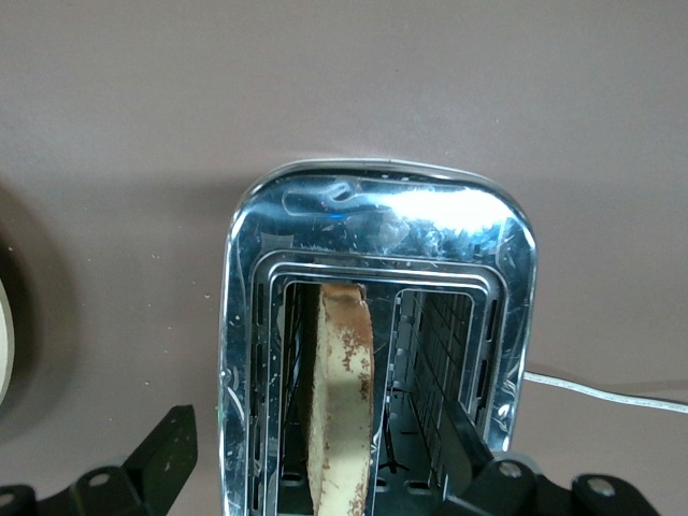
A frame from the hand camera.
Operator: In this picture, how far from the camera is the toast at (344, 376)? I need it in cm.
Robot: 16.3 centimetres
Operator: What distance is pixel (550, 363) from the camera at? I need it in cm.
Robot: 39.6 centimetres
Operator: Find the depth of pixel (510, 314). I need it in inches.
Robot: 7.8 inches
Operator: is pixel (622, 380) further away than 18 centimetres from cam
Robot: Yep
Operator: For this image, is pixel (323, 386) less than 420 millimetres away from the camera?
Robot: Yep
